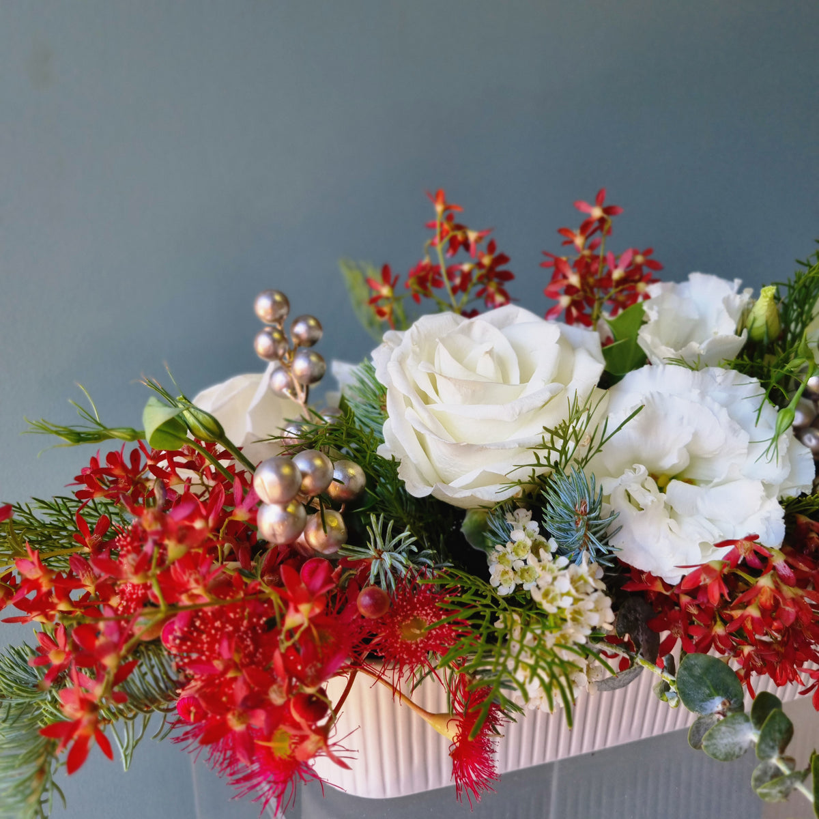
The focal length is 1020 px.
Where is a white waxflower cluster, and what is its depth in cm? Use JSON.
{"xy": [557, 601], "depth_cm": 37.5}
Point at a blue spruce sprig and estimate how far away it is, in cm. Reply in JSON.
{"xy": [578, 517], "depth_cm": 39.9}
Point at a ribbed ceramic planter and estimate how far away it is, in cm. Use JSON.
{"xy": [523, 740], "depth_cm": 48.2}
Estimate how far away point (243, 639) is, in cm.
35.5
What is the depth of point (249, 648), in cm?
35.4
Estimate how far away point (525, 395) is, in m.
0.40
